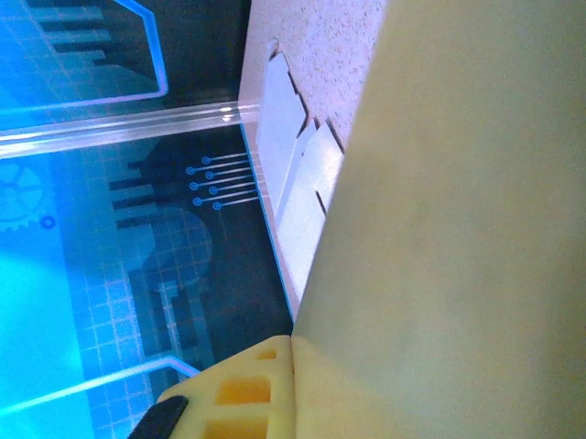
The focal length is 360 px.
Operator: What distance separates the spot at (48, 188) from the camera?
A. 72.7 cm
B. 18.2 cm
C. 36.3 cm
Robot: A.
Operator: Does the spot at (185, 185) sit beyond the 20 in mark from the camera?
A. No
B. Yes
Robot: B.
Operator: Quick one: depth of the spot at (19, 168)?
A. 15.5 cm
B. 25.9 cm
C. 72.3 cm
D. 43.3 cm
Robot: C.
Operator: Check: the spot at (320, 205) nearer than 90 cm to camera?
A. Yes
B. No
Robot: A.
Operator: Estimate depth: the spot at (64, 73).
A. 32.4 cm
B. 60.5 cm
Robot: B.
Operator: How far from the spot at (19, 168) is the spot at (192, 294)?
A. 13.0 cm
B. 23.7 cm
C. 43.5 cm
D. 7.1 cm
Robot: C.
